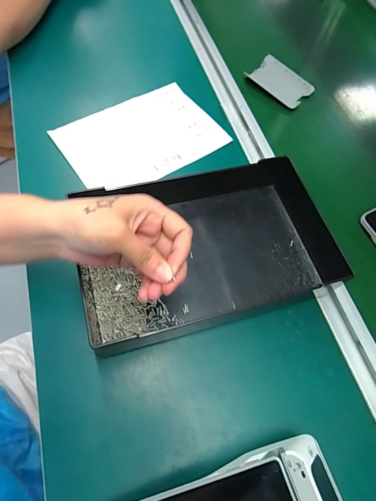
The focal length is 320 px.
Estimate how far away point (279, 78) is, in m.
0.522
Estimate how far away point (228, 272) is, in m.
0.319
